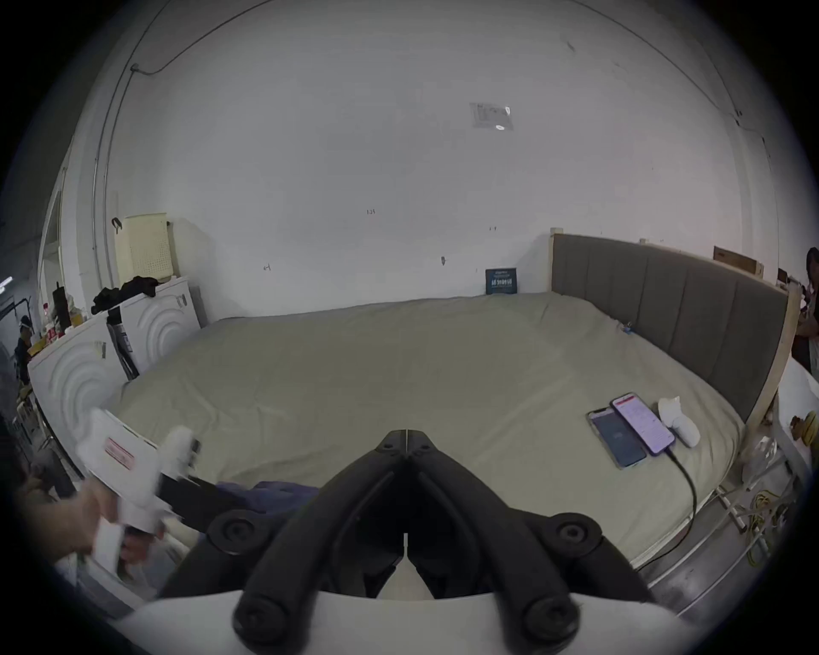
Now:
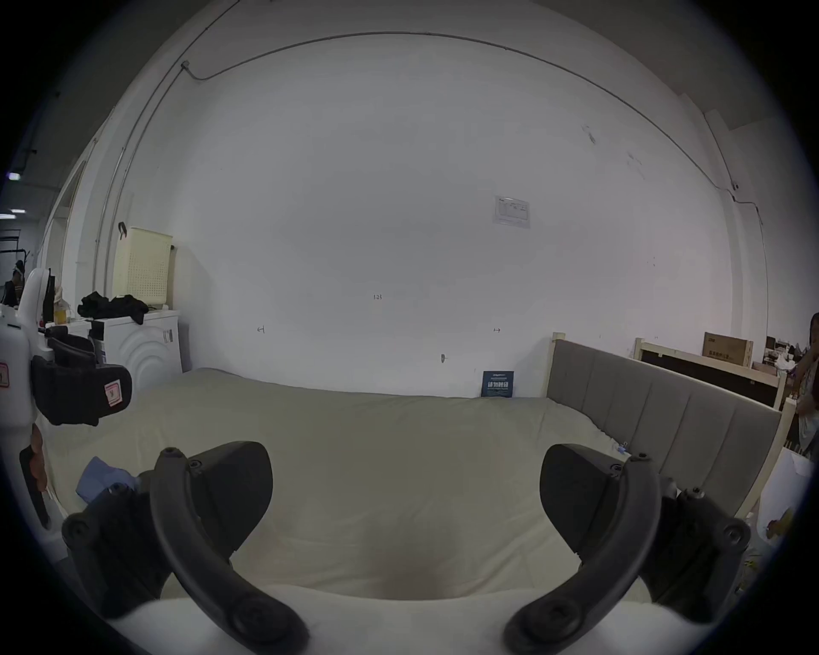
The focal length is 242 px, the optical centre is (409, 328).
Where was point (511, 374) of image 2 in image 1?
[513, 271]
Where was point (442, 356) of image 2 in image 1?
[442, 259]
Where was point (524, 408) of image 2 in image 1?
[528, 300]
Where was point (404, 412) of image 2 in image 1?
[410, 313]
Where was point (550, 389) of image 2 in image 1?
[553, 283]
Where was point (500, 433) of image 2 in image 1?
[503, 319]
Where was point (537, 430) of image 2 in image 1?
[540, 316]
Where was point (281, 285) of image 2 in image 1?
[278, 222]
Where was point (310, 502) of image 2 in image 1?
[322, 390]
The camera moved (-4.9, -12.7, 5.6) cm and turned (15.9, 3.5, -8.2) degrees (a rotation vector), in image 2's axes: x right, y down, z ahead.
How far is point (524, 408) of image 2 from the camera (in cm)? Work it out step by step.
Match in image 1: (528, 300)
Lens distortion: too large to triangulate
Depth ≈ 98.0 cm
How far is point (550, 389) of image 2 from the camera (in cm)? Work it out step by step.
Match in image 1: (553, 283)
Lens distortion: too large to triangulate
Depth ≈ 109.0 cm
